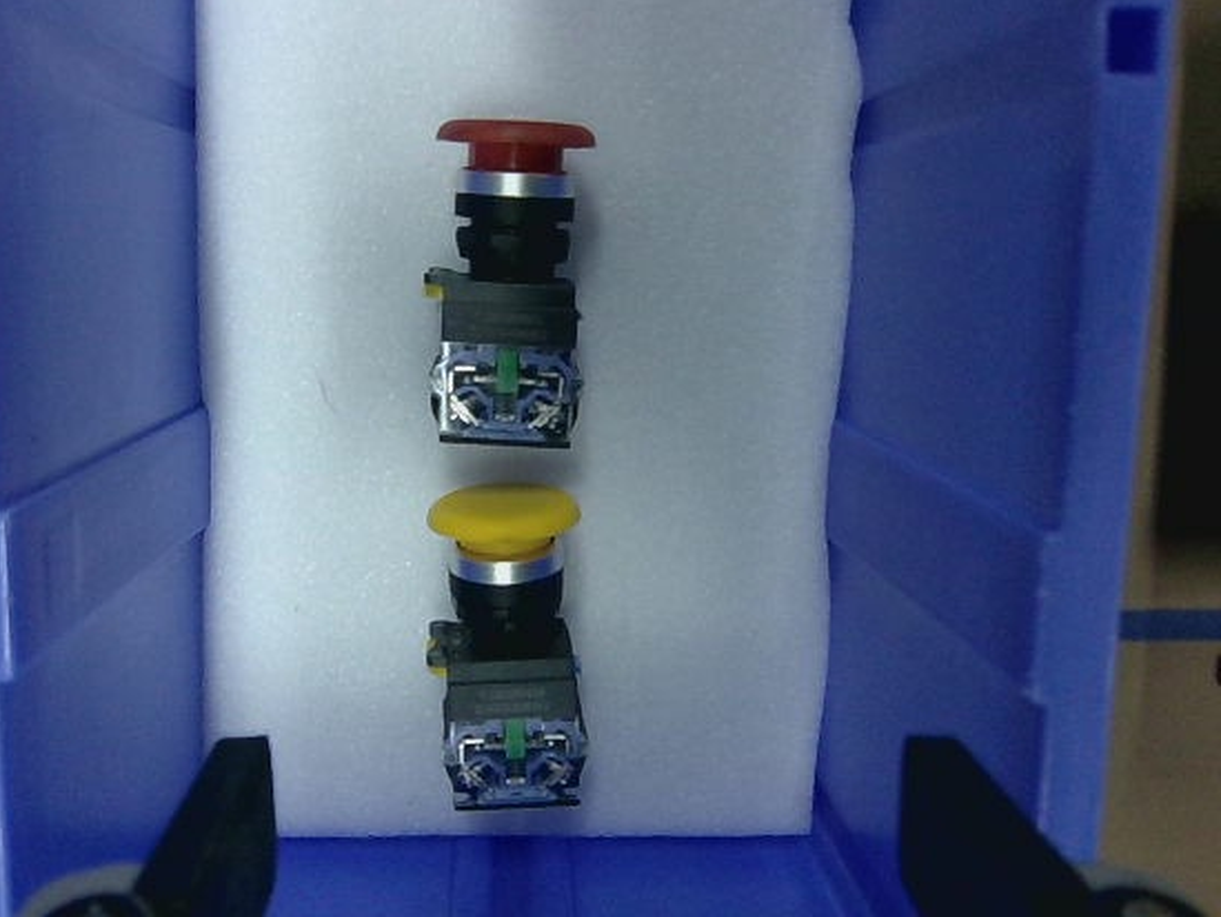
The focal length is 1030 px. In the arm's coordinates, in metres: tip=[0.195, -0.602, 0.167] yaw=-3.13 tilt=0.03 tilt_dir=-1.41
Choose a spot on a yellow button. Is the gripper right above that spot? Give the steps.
Yellow button: at (507, 522)
Spot straight below the gripper: (570, 583)
Offset right in the image ≈ -0.015 m
Offset up in the image ≈ 0.017 m
Image right, in the arm's axes = (cos(yaw), sin(yaw)) = (cos(-3.13), sin(-3.13)) = (-1.000, -0.012)
Image up, in the arm's axes = (-sin(yaw), cos(yaw)) = (0.012, -1.000)
Move = offset right × image right + offset up × image up = -0.015 × (-1.000, -0.012) + 0.017 × (0.012, -1.000) = (0.015, -0.017) m
Target = tip + move = (0.195, -0.602) + (0.015, -0.017) = (0.210, -0.619) m
Distance to move = √(0.015² + (-0.017)²) = 0.023 m
Lined up (within 0.02 m)? 0.023 ≥ 0.02, so no
